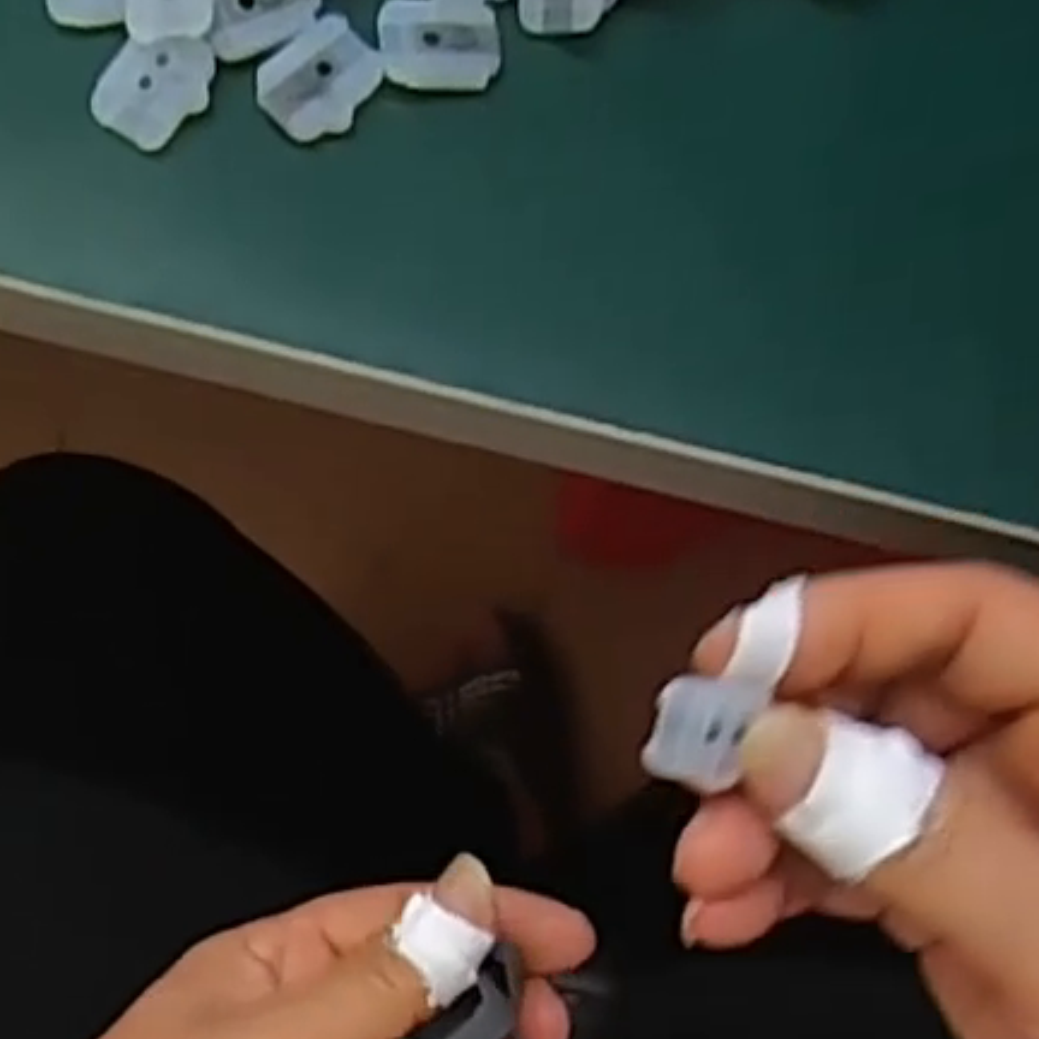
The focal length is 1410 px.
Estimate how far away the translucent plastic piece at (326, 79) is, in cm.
25.3
